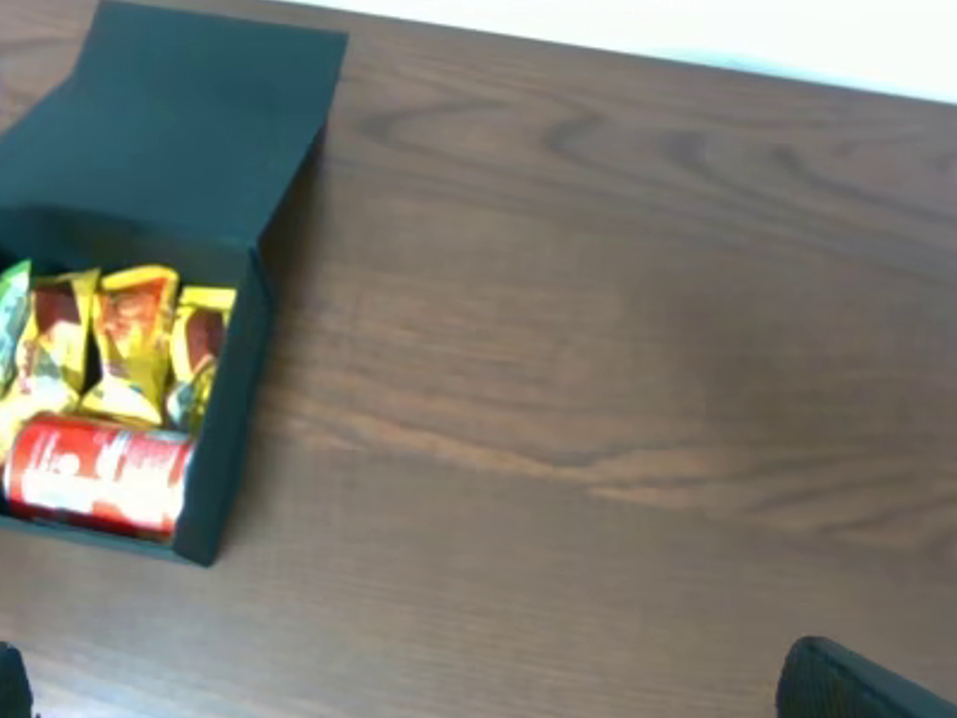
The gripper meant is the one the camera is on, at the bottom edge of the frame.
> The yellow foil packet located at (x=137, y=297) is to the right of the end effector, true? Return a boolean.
False
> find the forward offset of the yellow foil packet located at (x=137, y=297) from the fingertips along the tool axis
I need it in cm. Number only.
40.3
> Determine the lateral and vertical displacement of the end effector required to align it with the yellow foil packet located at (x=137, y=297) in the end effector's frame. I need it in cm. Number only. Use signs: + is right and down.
[-16.3, 6.3]
